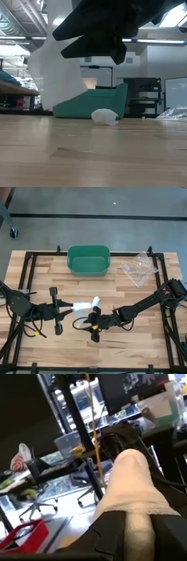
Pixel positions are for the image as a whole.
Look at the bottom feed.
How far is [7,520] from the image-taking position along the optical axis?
296.0cm

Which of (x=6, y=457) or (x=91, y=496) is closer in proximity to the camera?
(x=91, y=496)

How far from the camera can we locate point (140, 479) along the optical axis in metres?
0.110

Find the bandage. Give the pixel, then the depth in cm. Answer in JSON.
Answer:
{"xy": [130, 495], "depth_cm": 9.9}

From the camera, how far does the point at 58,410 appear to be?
3.355 meters

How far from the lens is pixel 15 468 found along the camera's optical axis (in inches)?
136.76

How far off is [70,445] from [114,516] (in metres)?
3.207

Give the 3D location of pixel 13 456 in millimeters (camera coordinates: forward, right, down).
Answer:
(3731, -1277, -172)

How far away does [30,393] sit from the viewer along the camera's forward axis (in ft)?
11.147

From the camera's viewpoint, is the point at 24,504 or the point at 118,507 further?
the point at 24,504

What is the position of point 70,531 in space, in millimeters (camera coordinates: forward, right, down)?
(2692, -265, 760)

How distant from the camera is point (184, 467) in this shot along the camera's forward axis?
1130 mm

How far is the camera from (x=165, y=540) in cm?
7.3

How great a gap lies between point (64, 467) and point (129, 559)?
6.598 feet

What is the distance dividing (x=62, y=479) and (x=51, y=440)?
2.148ft

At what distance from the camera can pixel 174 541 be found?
65mm

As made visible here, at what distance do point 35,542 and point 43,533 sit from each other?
197mm

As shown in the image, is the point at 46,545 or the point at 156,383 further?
the point at 46,545
